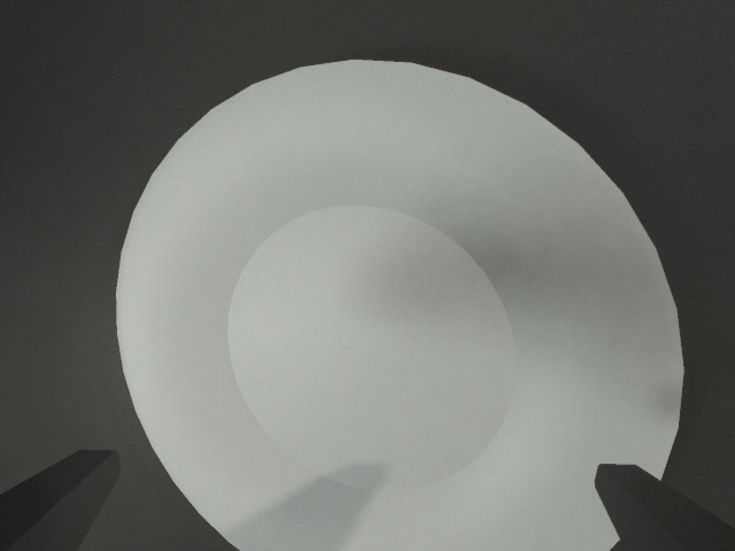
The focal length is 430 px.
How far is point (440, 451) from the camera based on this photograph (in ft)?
0.47

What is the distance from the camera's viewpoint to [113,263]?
0.567 ft

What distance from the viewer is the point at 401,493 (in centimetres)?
14.9

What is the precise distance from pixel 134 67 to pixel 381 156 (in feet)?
0.33

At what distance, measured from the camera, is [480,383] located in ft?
0.44

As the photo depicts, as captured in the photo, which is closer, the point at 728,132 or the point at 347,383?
the point at 728,132

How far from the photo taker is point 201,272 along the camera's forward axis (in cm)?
15.0

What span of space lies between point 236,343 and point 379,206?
75 mm

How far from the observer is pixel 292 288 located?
0.15 meters

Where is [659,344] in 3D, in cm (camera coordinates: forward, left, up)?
(10.6, -7.2, -1.7)

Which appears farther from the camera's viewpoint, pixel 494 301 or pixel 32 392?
pixel 32 392

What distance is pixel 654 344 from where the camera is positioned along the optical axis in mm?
107

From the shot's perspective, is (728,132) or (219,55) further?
(219,55)

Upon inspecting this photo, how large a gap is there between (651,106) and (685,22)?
0.02 metres

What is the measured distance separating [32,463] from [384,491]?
0.18 metres

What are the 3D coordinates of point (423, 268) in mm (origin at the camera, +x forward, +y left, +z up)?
(132, -17, 2)

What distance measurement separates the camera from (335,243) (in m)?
0.14
